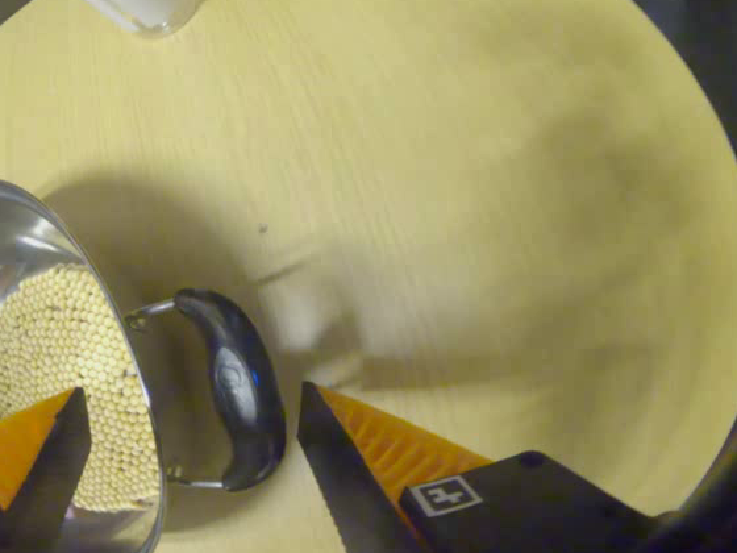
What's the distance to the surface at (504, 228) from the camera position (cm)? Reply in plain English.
The distance between the lens and the surface at (504, 228) is 18.7 cm.

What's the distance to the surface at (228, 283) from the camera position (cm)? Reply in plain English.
The distance between the lens and the surface at (228, 283) is 20.0 cm.

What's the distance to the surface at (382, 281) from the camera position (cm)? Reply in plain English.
The distance between the lens and the surface at (382, 281) is 19.3 cm.

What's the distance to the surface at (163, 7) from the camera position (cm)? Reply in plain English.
The distance between the lens and the surface at (163, 7) is 18.4 cm.

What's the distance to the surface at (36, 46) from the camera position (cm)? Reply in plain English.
The distance between the lens and the surface at (36, 46) is 22.5 cm.

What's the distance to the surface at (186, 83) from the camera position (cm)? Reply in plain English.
The distance between the lens and the surface at (186, 83) is 20.6 cm.

